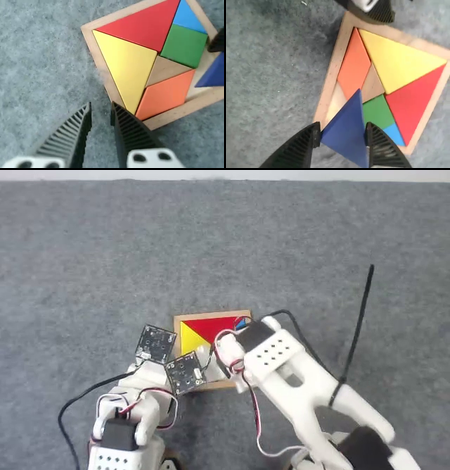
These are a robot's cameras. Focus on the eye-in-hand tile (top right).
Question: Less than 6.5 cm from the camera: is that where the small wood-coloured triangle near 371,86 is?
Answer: No

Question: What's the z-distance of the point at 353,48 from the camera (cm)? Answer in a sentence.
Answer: The estimated depth of the point at 353,48 from the camera is 14.3 cm.

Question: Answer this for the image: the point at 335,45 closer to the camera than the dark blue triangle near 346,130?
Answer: No

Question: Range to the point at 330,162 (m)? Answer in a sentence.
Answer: Relative to the camera, the point at 330,162 sits at a depth of 0.209 m.

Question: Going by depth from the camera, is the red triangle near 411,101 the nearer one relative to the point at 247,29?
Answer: No

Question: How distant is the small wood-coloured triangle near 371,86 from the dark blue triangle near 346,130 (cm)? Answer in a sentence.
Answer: The direct distance between the dark blue triangle near 346,130 and the small wood-coloured triangle near 371,86 works out to 6.2 cm.

